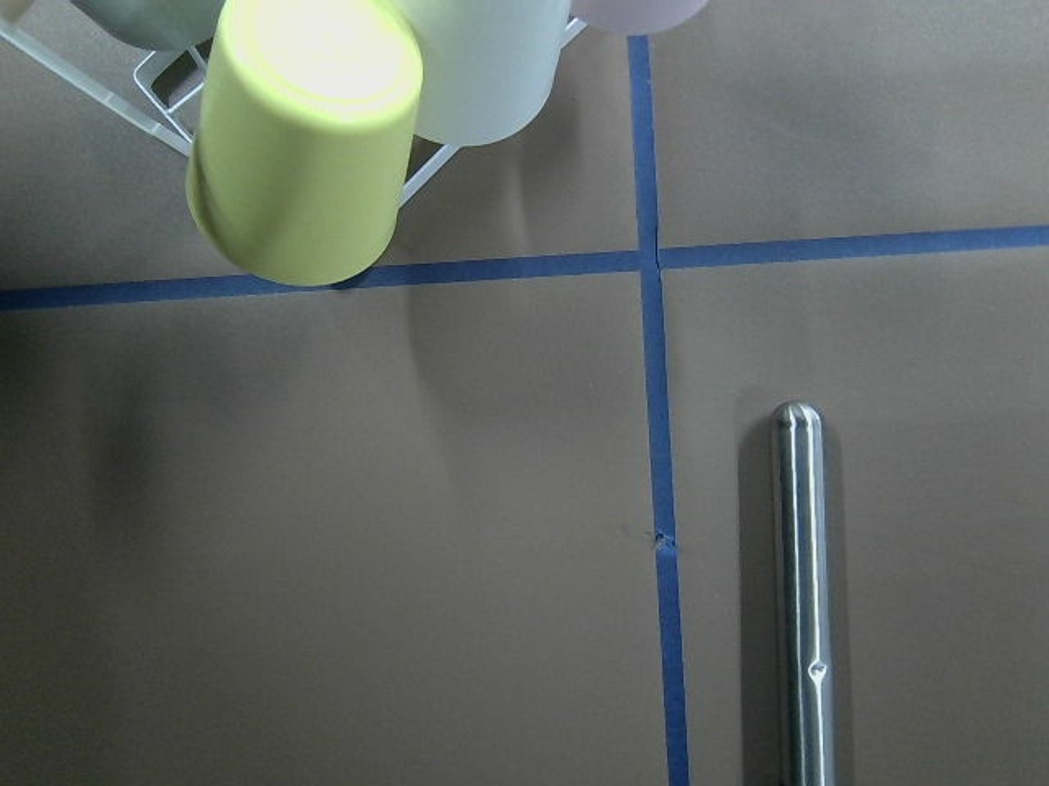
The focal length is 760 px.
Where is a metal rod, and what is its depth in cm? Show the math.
Location: (795, 424)
Edges: (782, 595), (828, 593)
Size in the image = sqrt((828 - 782)**2 + (595 - 593)**2) = 46 px
True size ~ 2.0 cm
Depth = focal length * true size / size in the image = 760 * 2.0 / 46 = 33.0 cm
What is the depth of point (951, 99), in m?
0.353
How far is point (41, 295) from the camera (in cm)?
36.8
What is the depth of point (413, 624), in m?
0.363
